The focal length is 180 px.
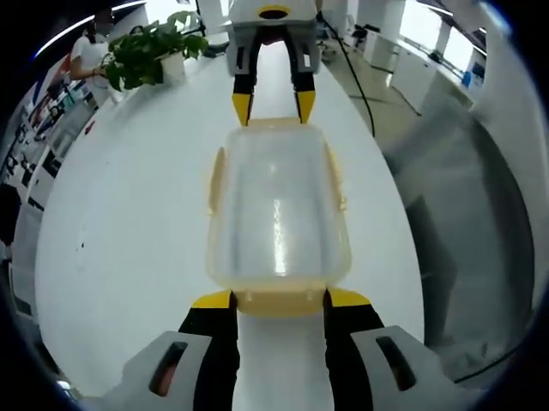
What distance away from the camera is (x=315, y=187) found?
22.8cm

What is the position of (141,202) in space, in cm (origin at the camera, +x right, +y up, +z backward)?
(-22.6, 0.6, -23.6)

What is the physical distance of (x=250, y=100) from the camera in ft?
0.609

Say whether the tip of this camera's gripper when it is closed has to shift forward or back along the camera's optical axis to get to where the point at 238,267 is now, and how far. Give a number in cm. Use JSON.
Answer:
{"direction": "forward", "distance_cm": 5.8}

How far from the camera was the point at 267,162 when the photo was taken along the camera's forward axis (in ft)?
0.799

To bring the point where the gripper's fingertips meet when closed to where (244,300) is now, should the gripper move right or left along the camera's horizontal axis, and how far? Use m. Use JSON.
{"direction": "left", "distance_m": 0.021}

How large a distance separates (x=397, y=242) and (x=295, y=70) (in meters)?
0.249

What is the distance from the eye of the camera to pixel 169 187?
9.71 inches

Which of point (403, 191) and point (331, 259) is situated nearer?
point (331, 259)

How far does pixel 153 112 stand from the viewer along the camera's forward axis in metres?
0.361

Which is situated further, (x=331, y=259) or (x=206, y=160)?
(x=206, y=160)

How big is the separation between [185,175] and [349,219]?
9.72 inches

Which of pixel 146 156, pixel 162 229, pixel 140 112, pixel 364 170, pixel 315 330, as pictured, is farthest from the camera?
pixel 140 112

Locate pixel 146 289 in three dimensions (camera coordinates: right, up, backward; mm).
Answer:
(-179, -113, -177)

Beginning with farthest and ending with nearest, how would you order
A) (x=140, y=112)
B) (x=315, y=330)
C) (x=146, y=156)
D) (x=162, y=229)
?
1. (x=140, y=112)
2. (x=146, y=156)
3. (x=162, y=229)
4. (x=315, y=330)

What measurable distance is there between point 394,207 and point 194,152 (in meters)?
0.328

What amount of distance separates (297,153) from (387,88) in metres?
2.854

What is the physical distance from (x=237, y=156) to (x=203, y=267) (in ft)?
0.512

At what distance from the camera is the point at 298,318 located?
170 millimetres

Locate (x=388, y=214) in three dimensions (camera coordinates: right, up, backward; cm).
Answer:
(15.2, -1.2, -22.2)

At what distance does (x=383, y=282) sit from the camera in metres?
0.182

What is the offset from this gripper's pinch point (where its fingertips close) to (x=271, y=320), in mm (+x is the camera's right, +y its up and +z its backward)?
(-6, -73, -45)

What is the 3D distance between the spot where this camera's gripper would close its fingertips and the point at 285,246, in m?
0.070

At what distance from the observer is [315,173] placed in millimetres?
238

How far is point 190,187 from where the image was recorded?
0.245 metres

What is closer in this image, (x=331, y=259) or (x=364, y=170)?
(x=331, y=259)

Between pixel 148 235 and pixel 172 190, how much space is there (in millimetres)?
79
